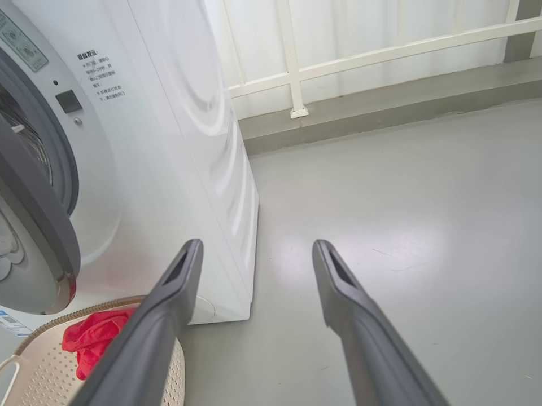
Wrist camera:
Locate the white railing and estimate the distance from the camera (cm). Answer: (294, 56), 113 centimeters
Is the spot at pixel (316, 83) further back in the scene than the spot at pixel (130, 282)? Answer: Yes
Locate the clothes with one point. Answer: (94, 338)
What's the spatial distance between the spot at pixel (78, 172) and the spot at pixel (55, 211)? A rough figure will do. Answer: 13 centimeters
The basket located at (40, 372) and the spot at pixel (246, 189): which is further from the camera? Answer: The spot at pixel (246, 189)
Point to the white washing machine, then give the depth in cm. Answer: (158, 141), 31 centimeters
